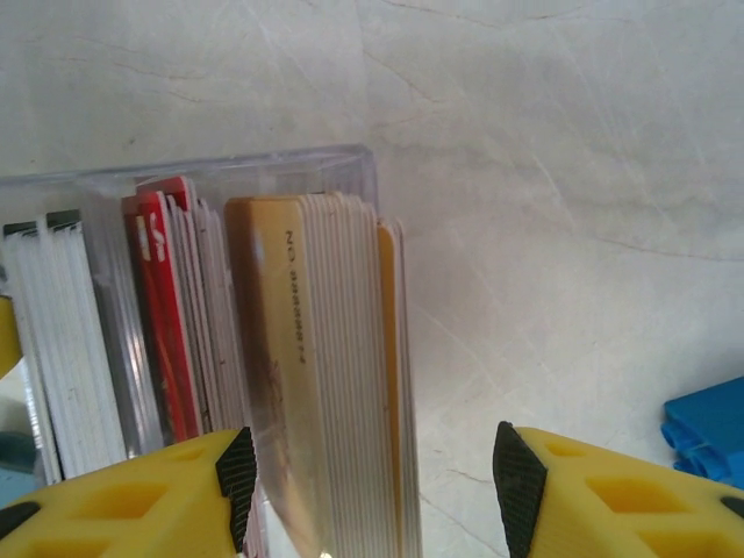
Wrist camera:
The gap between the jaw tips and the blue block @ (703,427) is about 11.8 centimetres.
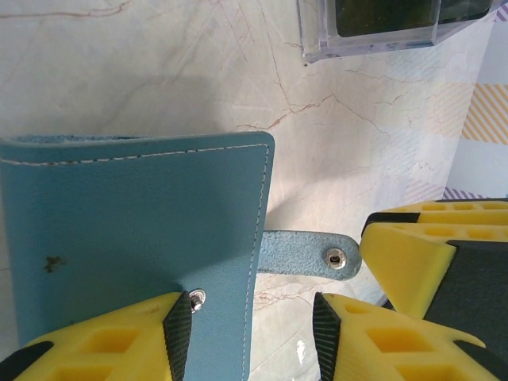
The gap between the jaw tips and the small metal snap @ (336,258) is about 5.6 centimetres.
